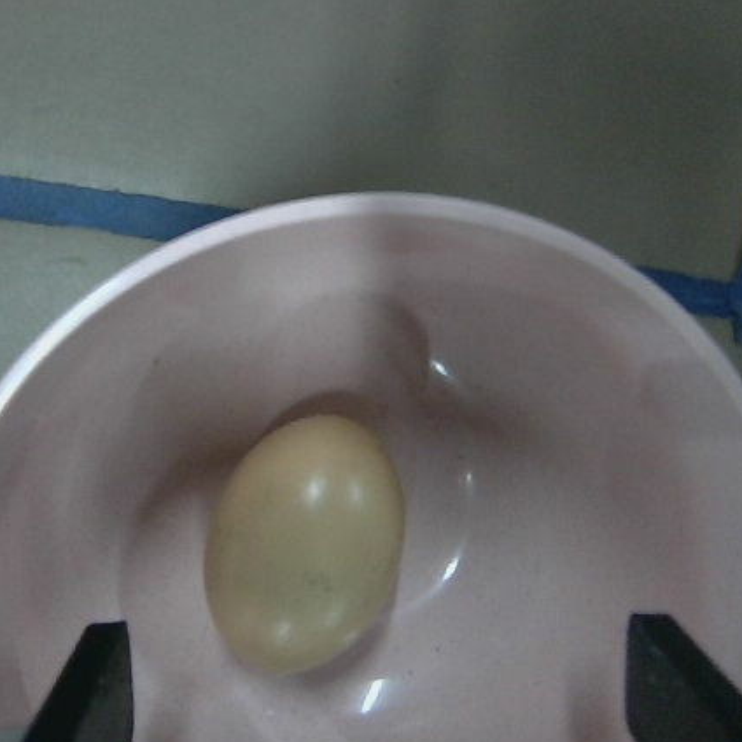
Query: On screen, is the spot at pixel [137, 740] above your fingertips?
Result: No.
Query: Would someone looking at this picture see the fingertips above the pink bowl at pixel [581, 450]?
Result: No.
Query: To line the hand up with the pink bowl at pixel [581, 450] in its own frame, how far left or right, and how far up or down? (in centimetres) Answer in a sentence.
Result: The gripper should go 4.6 centimeters to the right and 3.4 centimeters up.
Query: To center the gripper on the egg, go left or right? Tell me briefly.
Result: Left, that's it.
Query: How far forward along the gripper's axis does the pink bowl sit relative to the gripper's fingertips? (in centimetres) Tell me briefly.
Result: The pink bowl: 1.8 centimeters.
